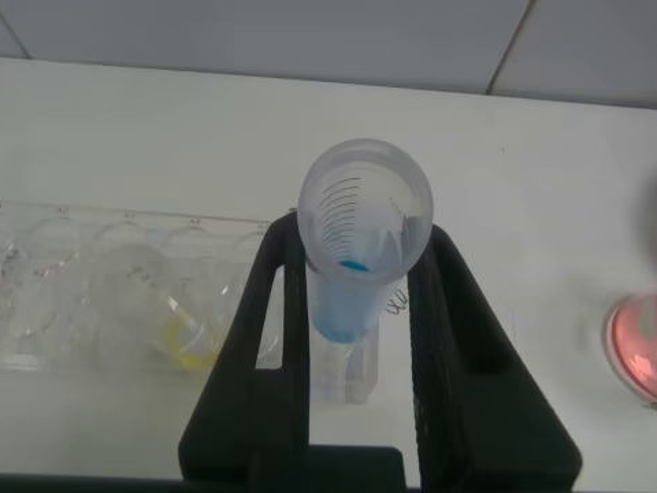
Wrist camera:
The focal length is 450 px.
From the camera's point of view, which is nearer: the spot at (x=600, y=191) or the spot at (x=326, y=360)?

the spot at (x=326, y=360)

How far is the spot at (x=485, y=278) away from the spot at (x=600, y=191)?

126 mm

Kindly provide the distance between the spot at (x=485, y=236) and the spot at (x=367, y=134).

121 mm

